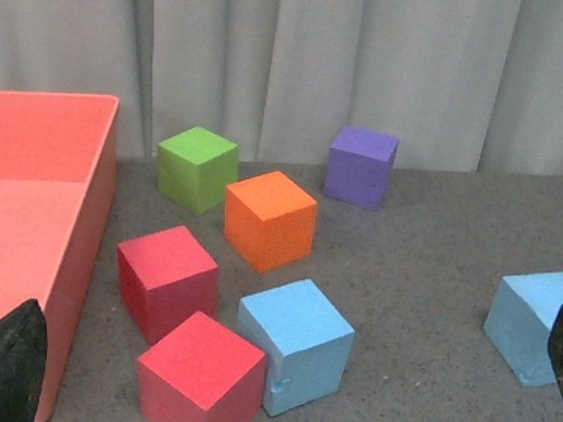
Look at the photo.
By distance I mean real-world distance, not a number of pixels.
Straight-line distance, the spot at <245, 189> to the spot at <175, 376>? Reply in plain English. Taking depth into account, the spot at <245, 189> and the spot at <175, 376> are 22.7 centimeters apart.
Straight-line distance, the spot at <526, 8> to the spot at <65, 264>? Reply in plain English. Taking depth into account, the spot at <526, 8> and the spot at <65, 264> are 55.3 centimeters apart.
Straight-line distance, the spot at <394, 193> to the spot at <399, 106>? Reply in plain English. Taking depth into account, the spot at <394, 193> and the spot at <399, 106> are 10.1 centimeters apart.
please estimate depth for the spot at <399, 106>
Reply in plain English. The spot at <399, 106> sits 69.7 centimeters from the camera.
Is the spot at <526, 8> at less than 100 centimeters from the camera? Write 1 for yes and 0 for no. 1
